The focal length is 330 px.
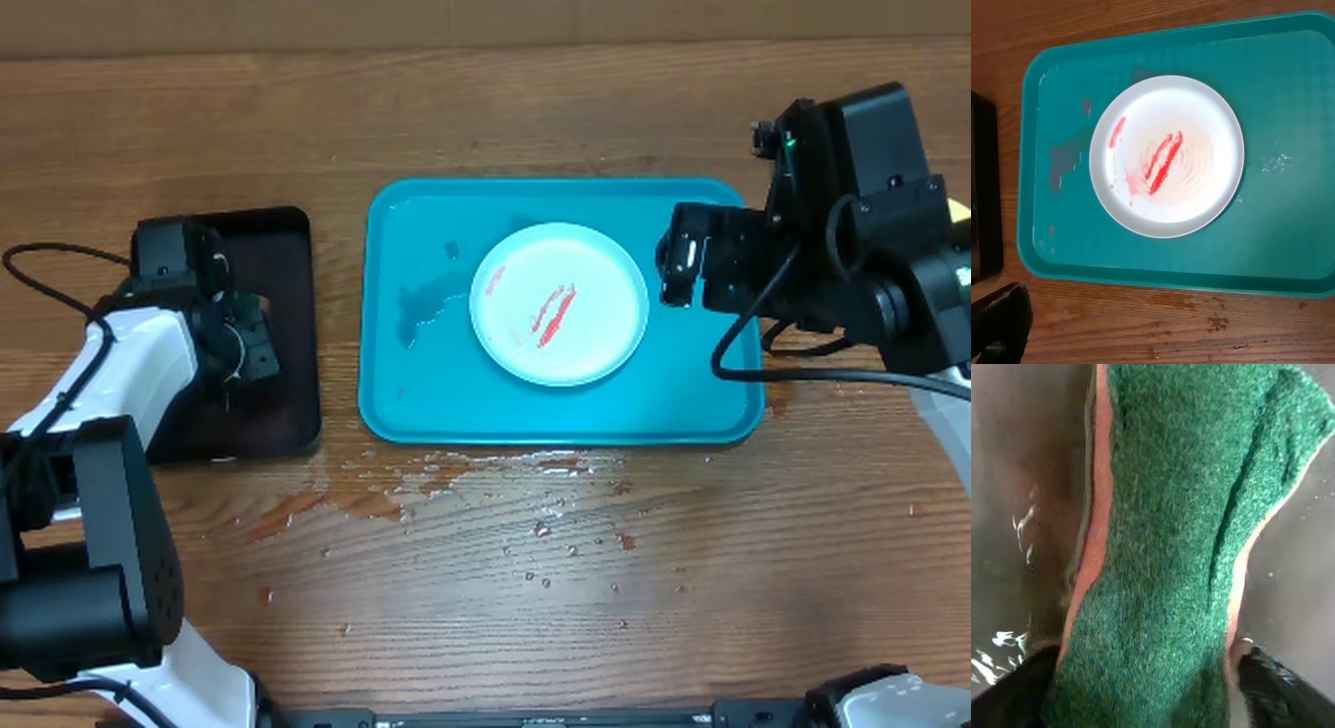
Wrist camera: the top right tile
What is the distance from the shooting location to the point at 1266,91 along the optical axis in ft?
1.17

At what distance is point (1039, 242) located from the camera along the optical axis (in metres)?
0.45

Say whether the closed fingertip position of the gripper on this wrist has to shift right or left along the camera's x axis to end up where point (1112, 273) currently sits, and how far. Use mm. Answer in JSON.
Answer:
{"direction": "left", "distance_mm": 57}

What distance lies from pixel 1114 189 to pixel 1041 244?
131mm

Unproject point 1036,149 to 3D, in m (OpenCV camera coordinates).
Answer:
(-0.158, -0.045, 0.467)

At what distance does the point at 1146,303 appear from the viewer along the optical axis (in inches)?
15.50

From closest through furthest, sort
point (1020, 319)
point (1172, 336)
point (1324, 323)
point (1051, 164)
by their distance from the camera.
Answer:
point (1020, 319), point (1324, 323), point (1172, 336), point (1051, 164)

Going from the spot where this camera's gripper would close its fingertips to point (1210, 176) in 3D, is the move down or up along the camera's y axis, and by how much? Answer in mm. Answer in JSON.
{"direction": "up", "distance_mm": 41}

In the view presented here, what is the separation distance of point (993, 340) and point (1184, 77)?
0.35m

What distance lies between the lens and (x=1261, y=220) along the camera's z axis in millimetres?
348

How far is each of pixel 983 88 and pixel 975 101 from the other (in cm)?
5.9

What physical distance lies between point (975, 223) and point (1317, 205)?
45.2 cm

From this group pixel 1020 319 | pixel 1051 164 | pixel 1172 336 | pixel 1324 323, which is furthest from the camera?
pixel 1051 164

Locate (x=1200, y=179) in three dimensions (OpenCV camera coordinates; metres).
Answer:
(0.055, -0.003, 0.376)

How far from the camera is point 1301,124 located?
341 millimetres

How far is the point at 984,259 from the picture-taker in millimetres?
443

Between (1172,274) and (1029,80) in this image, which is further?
(1029,80)

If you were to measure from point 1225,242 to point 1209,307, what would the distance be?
0.251 ft

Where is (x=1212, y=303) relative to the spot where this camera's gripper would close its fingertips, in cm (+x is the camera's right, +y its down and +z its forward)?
(5.7, 10.1, 26.9)

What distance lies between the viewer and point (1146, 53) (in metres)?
0.42

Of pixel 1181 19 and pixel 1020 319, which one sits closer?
pixel 1020 319

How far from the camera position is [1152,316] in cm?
38.9

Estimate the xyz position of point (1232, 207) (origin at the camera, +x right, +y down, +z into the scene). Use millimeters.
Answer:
(90, 29, 361)

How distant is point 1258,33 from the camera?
364 millimetres

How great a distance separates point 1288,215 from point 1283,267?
5.5 centimetres

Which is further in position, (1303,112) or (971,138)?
(971,138)

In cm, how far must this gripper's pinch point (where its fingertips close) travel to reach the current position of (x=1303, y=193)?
28.4
